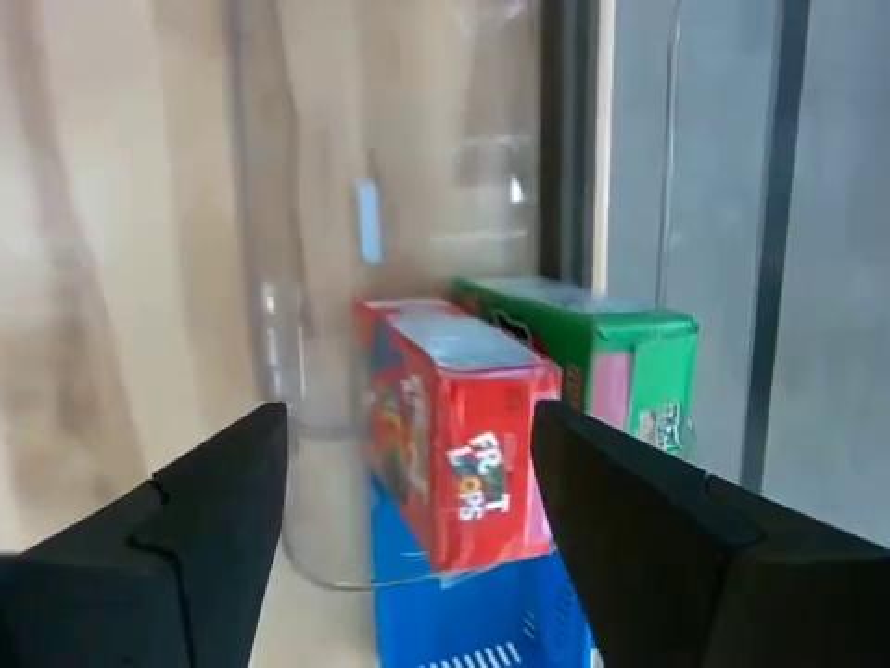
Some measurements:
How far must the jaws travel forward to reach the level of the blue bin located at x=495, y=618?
18.4 cm
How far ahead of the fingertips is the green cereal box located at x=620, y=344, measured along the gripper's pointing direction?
8.8 cm
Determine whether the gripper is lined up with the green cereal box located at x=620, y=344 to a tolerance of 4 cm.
no
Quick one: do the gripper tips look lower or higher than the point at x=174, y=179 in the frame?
lower
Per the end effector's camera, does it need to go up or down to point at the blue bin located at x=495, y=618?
down
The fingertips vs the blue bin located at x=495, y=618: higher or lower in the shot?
higher
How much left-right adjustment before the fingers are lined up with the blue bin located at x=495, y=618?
6.6 cm to the right
